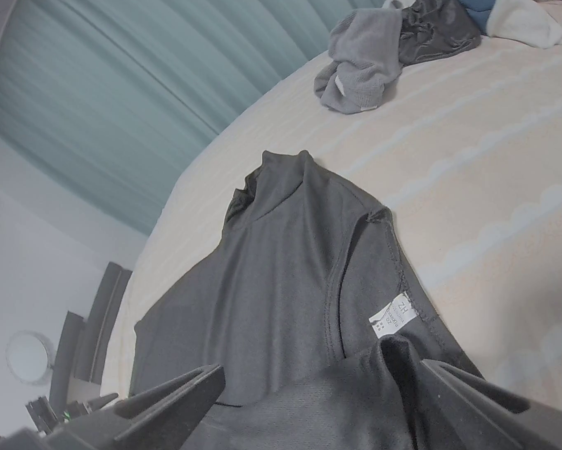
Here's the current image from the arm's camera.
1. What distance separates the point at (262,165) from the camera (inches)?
15
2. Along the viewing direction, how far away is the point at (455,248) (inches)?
4
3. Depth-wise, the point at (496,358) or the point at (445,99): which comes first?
point at (496,358)
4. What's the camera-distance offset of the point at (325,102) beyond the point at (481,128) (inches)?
8
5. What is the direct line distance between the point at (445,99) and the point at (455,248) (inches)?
8
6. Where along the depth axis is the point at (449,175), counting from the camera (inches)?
6
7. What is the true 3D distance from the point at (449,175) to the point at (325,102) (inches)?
10
